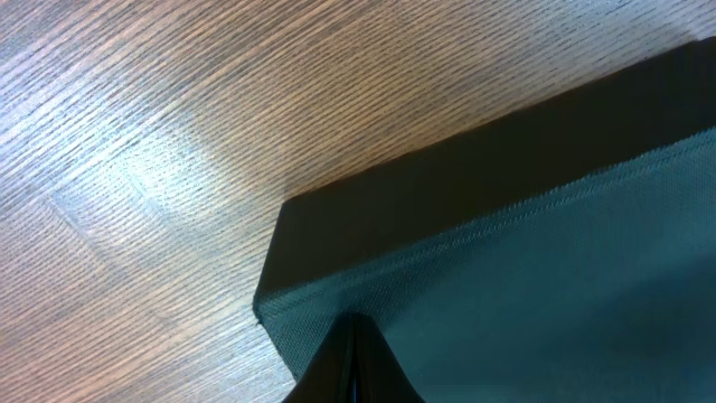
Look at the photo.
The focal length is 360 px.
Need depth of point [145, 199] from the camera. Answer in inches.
6.4 in
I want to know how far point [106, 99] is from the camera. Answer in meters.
0.146 m
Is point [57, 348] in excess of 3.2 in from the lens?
yes
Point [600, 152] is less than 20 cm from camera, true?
yes
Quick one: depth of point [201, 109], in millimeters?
150 mm
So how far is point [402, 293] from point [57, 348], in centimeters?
19.5 cm
